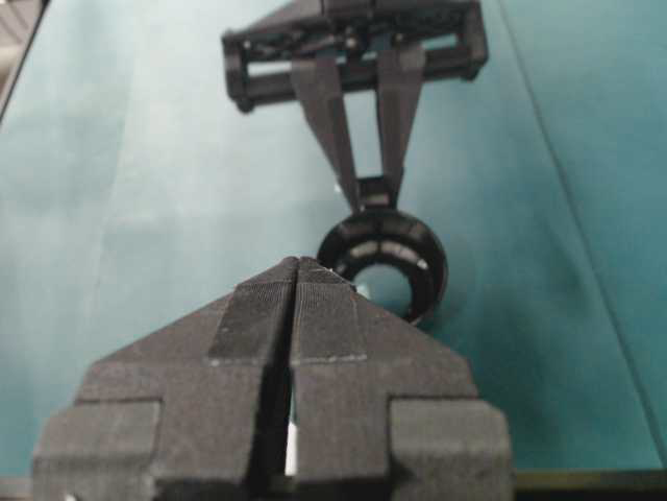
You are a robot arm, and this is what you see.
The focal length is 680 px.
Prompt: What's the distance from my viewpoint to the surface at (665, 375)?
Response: 382 mm

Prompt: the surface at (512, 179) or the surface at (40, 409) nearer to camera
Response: the surface at (40, 409)

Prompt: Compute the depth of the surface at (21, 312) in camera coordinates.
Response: 454 mm

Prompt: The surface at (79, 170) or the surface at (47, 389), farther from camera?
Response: the surface at (79, 170)

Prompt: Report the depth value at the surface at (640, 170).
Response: 468 mm

